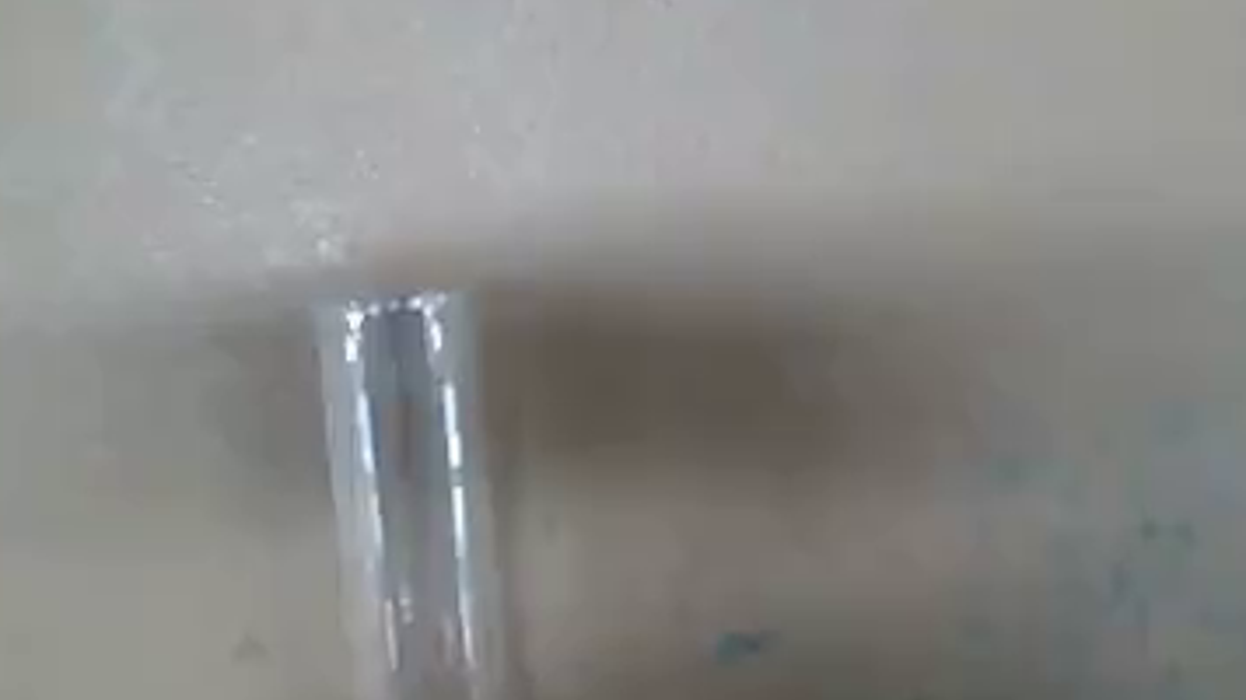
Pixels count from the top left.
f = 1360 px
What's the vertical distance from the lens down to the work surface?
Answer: Around 16.3 cm.
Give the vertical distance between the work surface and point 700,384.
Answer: Around 0.0 cm.
